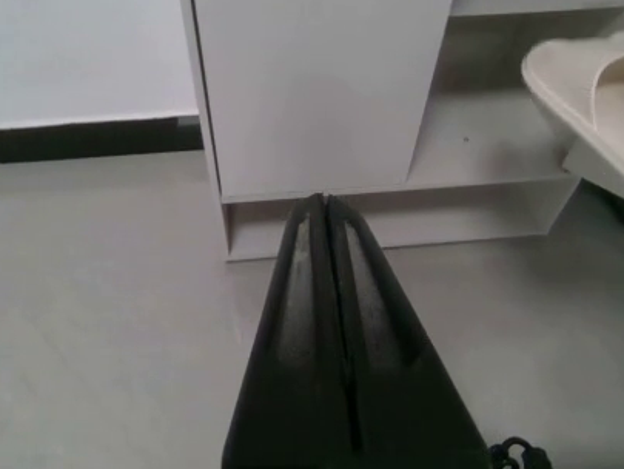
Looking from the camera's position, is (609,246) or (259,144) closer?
(259,144)

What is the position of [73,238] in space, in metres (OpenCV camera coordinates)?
(-0.334, 0.005, 0.686)

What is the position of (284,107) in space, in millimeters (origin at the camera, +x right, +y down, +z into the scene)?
(-28, -123, 486)

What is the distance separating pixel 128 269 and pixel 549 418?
1.786ft

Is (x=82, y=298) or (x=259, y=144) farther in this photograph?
(x=82, y=298)

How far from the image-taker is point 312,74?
464 mm

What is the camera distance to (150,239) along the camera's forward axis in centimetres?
69.1

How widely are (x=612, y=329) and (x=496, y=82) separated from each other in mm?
359

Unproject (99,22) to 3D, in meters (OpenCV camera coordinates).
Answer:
(-0.275, -0.273, 0.632)

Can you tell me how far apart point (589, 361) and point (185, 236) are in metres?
0.539

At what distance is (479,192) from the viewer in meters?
0.749

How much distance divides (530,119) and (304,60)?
0.370 m

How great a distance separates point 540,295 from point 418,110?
12.88 inches

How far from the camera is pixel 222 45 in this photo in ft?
1.396

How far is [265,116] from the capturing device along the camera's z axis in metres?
0.490

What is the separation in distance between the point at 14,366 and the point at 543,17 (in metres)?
0.784

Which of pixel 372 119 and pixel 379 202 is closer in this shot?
pixel 372 119

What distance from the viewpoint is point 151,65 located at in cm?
68.9

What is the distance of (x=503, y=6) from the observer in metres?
0.487

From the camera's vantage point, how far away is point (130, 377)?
1.896ft

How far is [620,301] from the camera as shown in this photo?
0.684 meters
